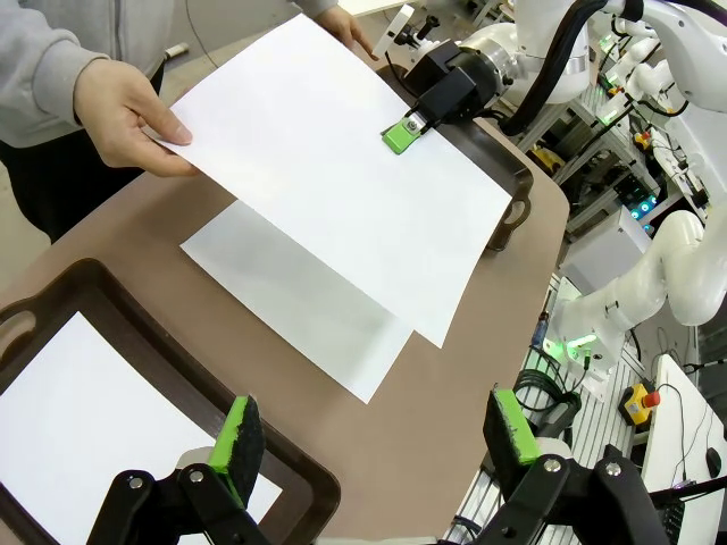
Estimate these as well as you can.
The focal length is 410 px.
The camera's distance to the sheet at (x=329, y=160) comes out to 14.8 inches.
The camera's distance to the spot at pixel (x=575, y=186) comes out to 89.4 inches.
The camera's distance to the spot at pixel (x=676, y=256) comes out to 23.5 inches.
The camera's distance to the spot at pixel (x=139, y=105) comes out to 11.1 inches.
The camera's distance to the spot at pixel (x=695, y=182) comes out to 71.3 inches.
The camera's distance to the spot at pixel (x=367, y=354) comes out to 19.9 inches.
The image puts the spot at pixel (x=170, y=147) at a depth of 12.1 inches.
